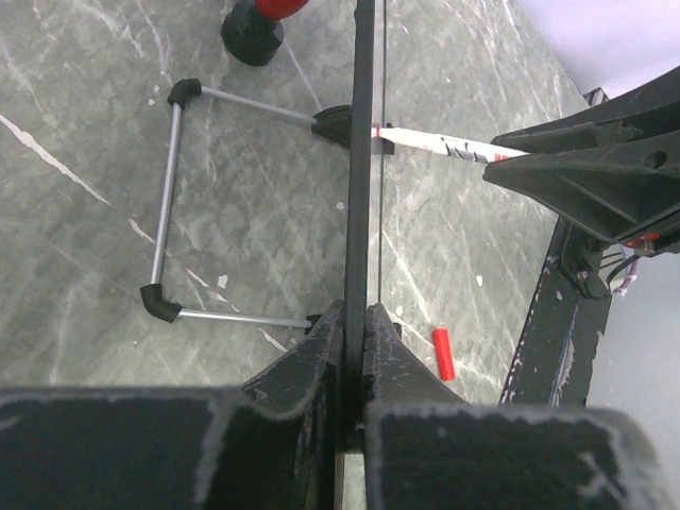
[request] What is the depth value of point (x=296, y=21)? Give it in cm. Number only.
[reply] 37.4
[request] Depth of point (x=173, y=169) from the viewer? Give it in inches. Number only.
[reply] 11.3
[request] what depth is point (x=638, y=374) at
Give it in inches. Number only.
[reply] 21.2
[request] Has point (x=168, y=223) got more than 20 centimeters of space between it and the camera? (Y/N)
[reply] Y
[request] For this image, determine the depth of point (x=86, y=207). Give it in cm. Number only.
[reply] 25.8
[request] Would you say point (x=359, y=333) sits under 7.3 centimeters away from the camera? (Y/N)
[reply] N
